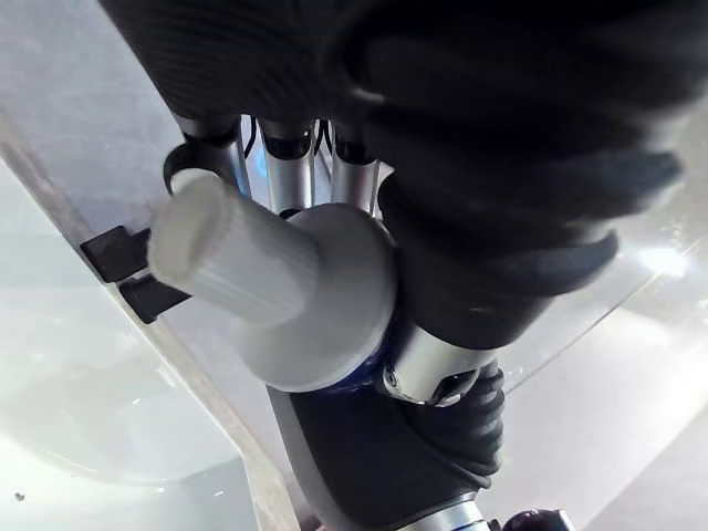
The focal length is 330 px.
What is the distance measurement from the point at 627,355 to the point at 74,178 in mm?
1152

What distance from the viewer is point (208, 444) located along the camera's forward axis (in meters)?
0.368

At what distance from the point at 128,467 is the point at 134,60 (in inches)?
16.21

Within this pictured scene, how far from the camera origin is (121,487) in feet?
1.017

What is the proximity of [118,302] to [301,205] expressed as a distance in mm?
258

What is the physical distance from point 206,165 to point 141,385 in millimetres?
303

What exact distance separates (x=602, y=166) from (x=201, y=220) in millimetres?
68

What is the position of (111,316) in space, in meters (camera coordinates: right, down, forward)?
(-0.226, 0.037, 0.298)

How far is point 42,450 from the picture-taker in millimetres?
271

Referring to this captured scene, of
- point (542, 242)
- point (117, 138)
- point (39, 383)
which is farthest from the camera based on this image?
point (117, 138)

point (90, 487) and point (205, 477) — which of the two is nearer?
point (90, 487)

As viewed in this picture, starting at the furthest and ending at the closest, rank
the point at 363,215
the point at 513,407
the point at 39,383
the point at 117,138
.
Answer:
the point at 513,407, the point at 117,138, the point at 39,383, the point at 363,215

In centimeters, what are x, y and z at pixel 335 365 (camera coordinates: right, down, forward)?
(-0.7, 2.4, 8.8)

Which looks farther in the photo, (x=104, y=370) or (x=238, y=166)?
(x=104, y=370)

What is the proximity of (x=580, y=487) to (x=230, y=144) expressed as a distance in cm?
115.6

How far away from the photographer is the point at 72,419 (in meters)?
0.285

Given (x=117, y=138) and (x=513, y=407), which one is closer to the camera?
(x=117, y=138)

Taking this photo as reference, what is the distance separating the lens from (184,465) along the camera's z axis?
0.352m

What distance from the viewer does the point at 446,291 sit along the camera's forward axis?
6.8 cm

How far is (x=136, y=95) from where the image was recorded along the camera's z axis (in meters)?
0.356

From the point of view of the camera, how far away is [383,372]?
10.2 centimetres

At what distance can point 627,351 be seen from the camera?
2.808 ft

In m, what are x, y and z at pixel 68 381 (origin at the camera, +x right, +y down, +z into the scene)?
(-0.251, 0.090, 0.281)
